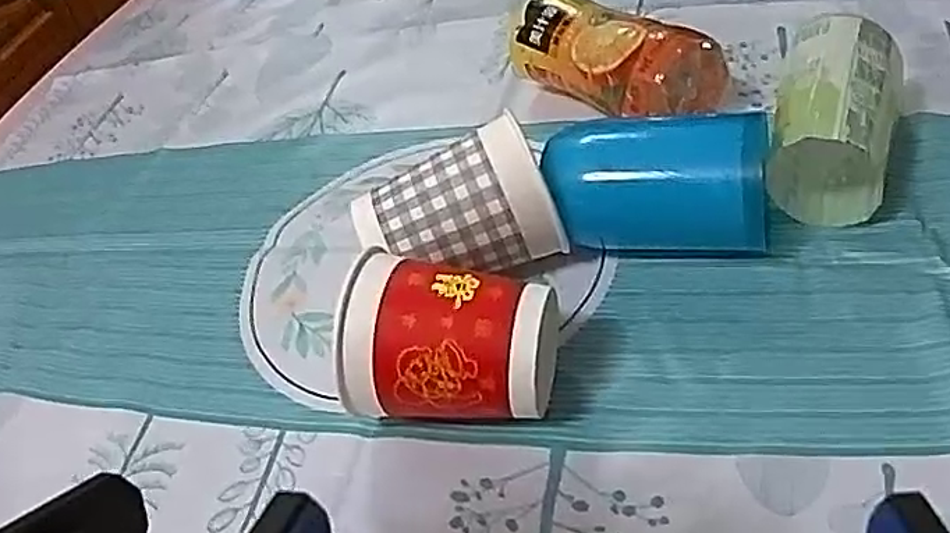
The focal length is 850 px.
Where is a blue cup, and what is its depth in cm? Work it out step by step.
Pixel: (667, 180)
Endpoints: (546, 183), (764, 183)
Span in pixels = 764 - 546 = 218 px
Actual span ~ 9.5 cm
Depth = focal length * actual span / span in pixels = 850 * 9.5 / 218 = 37.0 cm
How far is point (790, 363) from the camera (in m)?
0.346
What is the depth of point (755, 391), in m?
0.340
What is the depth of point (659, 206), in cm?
36.9
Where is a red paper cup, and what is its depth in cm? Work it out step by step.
Pixel: (443, 344)
Endpoints: (336, 327), (554, 363)
Span in pixels = sqrt((554 - 336)**2 + (363 - 327)**2) = 221 px
Actual span ~ 8.4 cm
Depth = focal length * actual span / span in pixels = 850 * 8.4 / 221 = 32.3 cm
